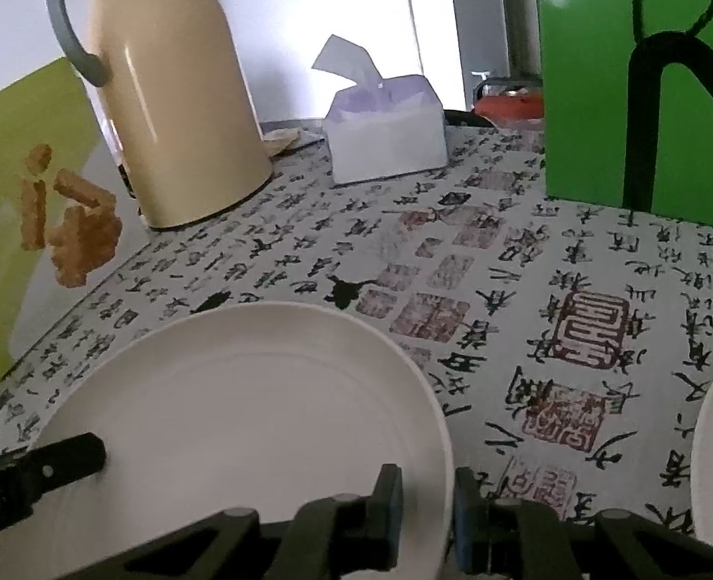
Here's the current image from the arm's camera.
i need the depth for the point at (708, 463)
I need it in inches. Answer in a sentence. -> From where the picture was taken, the point at (708, 463) is about 5.5 in away.
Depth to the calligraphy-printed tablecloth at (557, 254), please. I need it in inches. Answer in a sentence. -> Along the camera's viewing axis, the calligraphy-printed tablecloth at (557, 254) is 11.5 in out.
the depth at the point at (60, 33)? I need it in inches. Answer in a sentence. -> The z-distance from the camera to the point at (60, 33) is 12.7 in.
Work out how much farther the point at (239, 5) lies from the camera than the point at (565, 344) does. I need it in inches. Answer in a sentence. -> The front-to-back separation from the point at (565, 344) back to the point at (239, 5) is 107.3 in.
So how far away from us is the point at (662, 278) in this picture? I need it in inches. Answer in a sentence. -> The depth of the point at (662, 278) is 10.1 in.
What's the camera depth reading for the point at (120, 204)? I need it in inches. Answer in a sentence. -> Looking through the camera, the point at (120, 204) is about 16.5 in away.
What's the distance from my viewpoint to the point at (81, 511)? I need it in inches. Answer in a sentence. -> The z-distance from the camera to the point at (81, 511) is 7.0 in.
